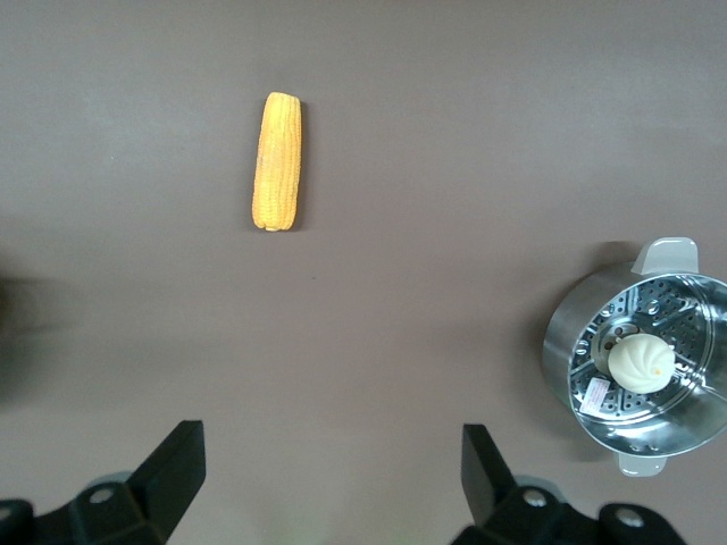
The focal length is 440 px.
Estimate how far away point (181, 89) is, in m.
0.514
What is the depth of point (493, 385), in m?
0.609
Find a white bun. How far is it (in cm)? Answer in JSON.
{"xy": [643, 361], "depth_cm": 55.5}
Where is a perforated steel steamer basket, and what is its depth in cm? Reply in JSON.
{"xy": [567, 353], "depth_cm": 52.6}
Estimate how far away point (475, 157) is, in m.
0.541
